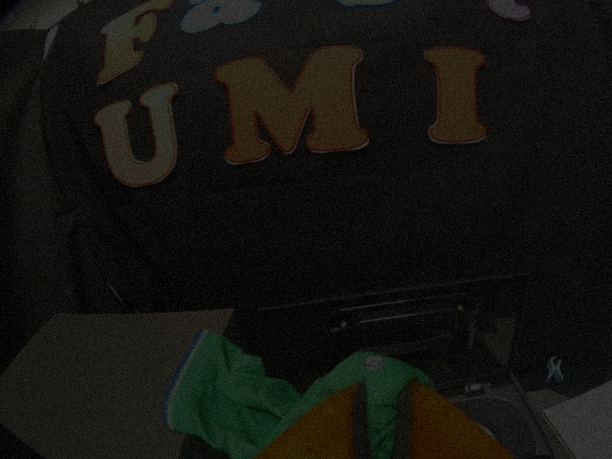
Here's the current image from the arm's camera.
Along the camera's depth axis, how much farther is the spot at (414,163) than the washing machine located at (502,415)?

40.4 centimeters

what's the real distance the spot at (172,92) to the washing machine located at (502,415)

116.7 centimeters

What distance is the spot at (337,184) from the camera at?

85.3 centimeters

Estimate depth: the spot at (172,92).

76.1 centimeters

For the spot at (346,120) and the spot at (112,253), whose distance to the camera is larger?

The spot at (112,253)

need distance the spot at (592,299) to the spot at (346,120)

113.0 centimeters

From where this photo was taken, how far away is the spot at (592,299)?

79.7 centimeters

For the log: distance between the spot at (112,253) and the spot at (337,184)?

84.5 centimeters

